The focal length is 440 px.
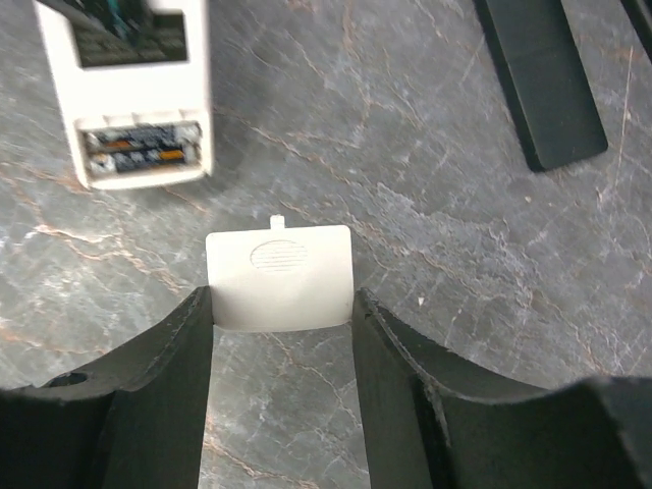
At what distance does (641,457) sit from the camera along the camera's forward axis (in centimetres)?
3.3

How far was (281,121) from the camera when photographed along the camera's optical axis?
218 millimetres

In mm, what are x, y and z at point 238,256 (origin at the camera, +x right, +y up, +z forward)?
(-29, -4, 144)

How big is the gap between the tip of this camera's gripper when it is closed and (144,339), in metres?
0.061

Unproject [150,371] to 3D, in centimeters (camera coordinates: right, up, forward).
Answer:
(-3.2, -2.3, 7.7)

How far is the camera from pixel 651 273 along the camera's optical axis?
0.238 meters

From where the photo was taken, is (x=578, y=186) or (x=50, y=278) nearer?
(x=50, y=278)

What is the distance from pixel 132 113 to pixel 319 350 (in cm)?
13.4

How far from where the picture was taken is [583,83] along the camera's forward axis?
225 millimetres

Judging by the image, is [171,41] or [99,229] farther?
[99,229]

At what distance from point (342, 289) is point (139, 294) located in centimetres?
11.2

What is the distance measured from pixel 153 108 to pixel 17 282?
11.6 centimetres

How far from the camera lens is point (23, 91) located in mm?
203

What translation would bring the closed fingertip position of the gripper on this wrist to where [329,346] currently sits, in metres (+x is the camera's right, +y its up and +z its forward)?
(0.016, -0.033, 0.067)

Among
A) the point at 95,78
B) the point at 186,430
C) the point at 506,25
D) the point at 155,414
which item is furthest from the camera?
the point at 506,25

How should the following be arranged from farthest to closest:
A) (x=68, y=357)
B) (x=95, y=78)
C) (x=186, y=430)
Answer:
(x=68, y=357) → (x=95, y=78) → (x=186, y=430)

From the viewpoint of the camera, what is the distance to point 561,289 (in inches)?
9.12

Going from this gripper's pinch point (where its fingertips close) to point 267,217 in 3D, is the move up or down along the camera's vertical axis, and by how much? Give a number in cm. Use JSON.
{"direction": "up", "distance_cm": 3.1}

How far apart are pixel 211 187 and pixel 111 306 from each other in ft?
0.245

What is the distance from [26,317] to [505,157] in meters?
0.249

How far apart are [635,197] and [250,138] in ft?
0.652

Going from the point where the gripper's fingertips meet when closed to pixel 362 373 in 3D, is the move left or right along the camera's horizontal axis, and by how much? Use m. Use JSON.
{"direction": "right", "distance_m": 0.024}

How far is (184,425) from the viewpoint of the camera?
9.3 cm

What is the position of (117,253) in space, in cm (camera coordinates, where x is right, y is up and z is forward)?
(-10.1, -0.4, 20.5)

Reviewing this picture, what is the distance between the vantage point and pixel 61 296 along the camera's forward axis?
201 mm

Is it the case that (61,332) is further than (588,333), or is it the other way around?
(588,333)

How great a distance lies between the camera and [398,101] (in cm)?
22.5
